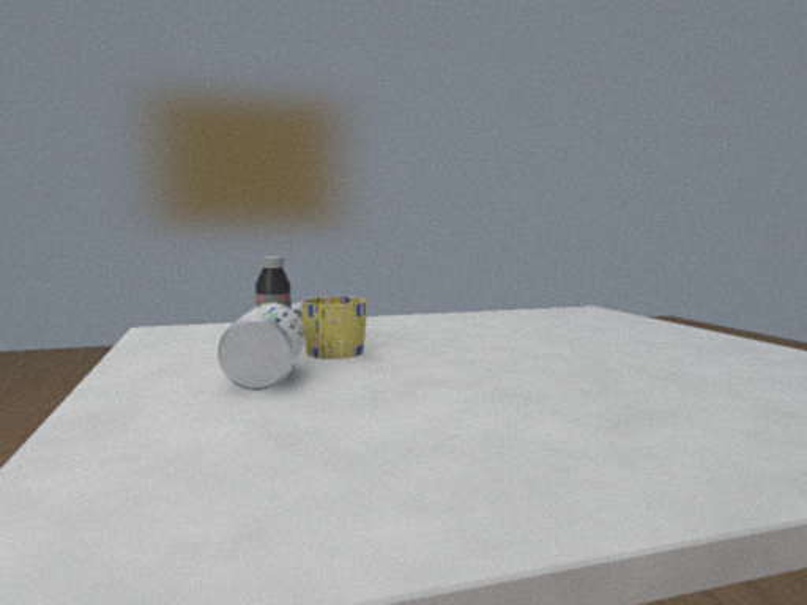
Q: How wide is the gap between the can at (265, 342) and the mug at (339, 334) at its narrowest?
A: about 1.3 inches
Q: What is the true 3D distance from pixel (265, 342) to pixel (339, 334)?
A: about 6.0 inches
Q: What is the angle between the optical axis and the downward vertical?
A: about 83°
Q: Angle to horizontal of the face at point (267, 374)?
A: about 89°
